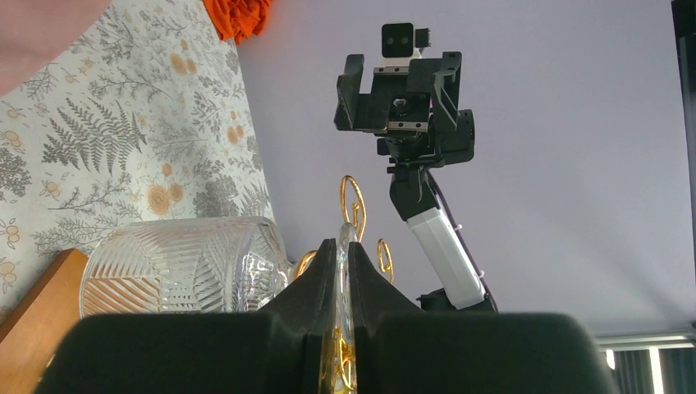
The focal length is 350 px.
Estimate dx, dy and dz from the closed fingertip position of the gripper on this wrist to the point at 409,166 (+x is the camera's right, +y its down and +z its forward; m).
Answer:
(0.087, -0.067, 0.345)

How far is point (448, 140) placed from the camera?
1.582 ft

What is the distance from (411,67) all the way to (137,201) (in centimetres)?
41.4

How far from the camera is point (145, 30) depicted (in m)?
0.57

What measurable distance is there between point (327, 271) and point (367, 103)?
340 mm

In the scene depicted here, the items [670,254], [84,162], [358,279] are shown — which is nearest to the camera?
[358,279]

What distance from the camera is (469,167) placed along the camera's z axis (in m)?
0.86

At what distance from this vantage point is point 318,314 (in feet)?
0.24

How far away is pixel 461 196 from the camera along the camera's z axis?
0.87m

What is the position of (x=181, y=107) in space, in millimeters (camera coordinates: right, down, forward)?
(-298, -165, 622)

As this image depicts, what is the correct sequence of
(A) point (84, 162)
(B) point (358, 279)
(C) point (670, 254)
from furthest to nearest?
(C) point (670, 254)
(A) point (84, 162)
(B) point (358, 279)

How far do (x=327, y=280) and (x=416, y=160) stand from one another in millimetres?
415

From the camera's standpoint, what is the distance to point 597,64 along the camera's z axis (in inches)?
30.22

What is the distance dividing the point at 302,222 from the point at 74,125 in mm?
614

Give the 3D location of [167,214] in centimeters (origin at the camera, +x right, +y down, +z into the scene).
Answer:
(-28.4, 2.2, 54.5)

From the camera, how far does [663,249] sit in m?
0.79

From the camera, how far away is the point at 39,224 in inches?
14.37

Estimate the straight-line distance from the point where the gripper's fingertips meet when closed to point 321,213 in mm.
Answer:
820

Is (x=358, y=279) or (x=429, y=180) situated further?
(x=429, y=180)

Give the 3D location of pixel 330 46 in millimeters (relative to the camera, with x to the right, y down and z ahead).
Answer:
(-49, -395, 898)

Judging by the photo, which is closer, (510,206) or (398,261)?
(510,206)

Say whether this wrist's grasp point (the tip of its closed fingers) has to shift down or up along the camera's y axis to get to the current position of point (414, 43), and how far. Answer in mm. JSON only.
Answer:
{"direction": "up", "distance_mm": 218}

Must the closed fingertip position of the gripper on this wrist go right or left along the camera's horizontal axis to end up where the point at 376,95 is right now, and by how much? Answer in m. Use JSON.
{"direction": "right", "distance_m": 0.034}

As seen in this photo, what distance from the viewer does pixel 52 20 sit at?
1.293ft

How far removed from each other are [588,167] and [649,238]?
0.21 meters

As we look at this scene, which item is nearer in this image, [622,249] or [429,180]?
[429,180]

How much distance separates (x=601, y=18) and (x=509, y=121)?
27.7 centimetres
